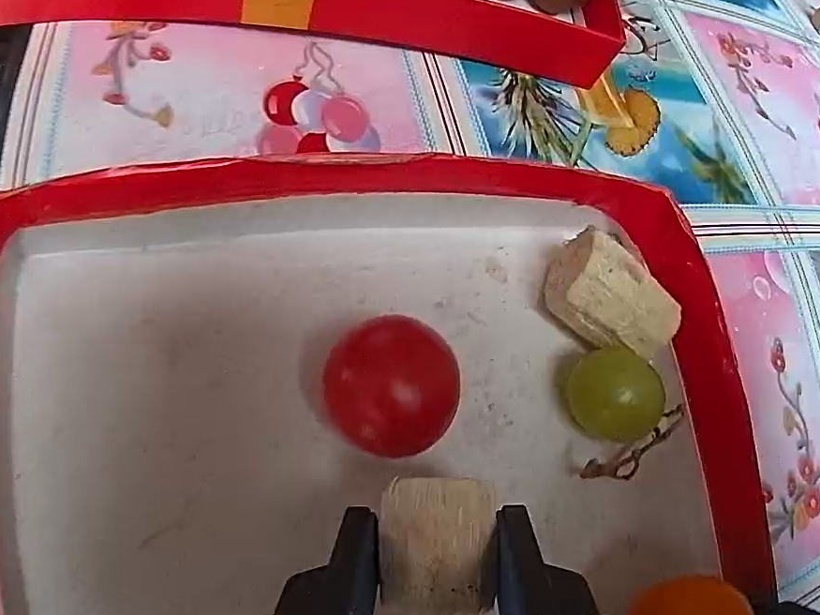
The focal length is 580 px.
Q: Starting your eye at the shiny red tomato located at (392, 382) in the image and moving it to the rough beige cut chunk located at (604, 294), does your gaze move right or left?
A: right
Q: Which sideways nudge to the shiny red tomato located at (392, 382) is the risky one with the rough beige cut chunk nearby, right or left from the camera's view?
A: right
